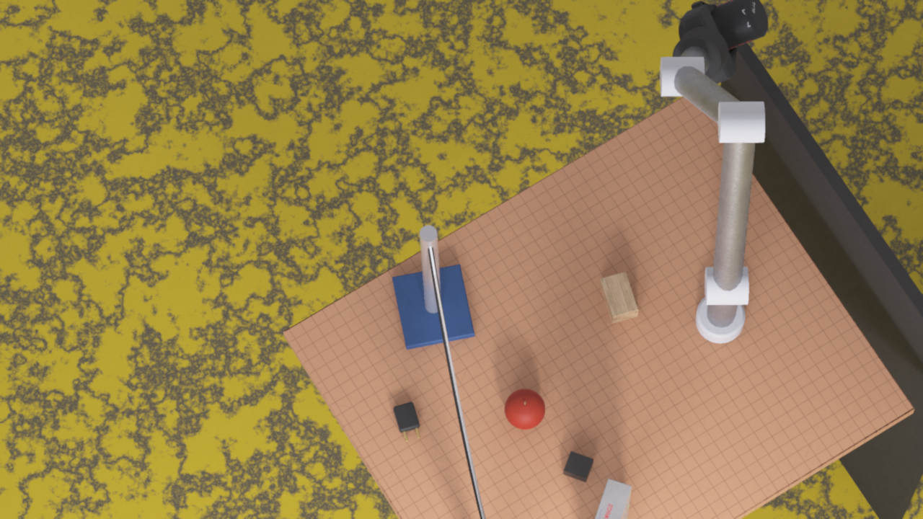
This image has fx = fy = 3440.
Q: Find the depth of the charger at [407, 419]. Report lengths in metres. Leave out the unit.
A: 5.19
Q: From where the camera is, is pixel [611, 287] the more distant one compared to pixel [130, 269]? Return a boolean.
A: False
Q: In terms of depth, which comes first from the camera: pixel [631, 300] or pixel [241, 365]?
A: pixel [631, 300]
